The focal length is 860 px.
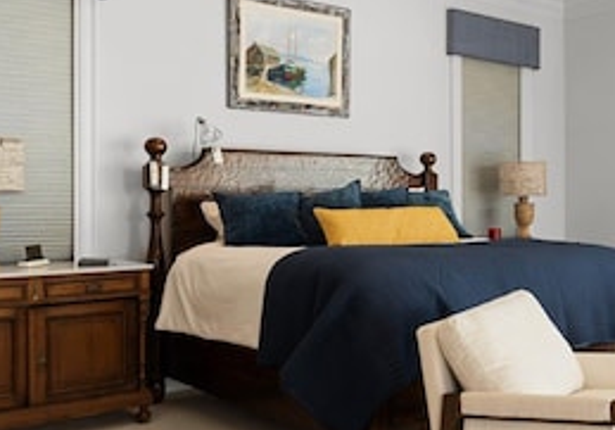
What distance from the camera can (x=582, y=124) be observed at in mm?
6834

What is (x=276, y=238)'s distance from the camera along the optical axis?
4.93 metres

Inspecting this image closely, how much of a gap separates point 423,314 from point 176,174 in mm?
2324

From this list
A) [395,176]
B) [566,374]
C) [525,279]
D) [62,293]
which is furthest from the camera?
[395,176]

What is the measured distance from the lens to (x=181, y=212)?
5.13 meters

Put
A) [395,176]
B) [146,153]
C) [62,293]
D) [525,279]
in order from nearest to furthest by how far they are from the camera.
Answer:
1. [525,279]
2. [62,293]
3. [146,153]
4. [395,176]

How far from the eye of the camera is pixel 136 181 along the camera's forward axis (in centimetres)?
508

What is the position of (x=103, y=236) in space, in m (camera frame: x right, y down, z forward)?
(-1.08, 0.12, 4.98)

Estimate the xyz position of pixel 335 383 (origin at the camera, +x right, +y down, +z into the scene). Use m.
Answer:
(0.11, 0.62, 3.19)

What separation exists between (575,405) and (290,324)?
5.18ft

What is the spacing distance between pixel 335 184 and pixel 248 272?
5.80 ft

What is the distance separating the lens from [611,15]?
658cm

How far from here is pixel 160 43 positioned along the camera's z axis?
5.16m

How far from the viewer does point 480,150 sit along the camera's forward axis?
259 inches

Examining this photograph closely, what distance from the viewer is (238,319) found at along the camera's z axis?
4.11 meters

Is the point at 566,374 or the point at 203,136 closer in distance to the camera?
the point at 566,374

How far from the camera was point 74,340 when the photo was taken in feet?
14.1

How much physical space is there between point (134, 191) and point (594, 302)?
265 cm

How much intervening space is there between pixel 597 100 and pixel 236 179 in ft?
10.3

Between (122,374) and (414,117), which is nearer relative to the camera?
(122,374)

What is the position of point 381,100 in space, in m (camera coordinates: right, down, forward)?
(0.53, -0.79, 6.03)

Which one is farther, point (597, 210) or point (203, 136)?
point (597, 210)

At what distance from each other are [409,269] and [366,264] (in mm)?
168
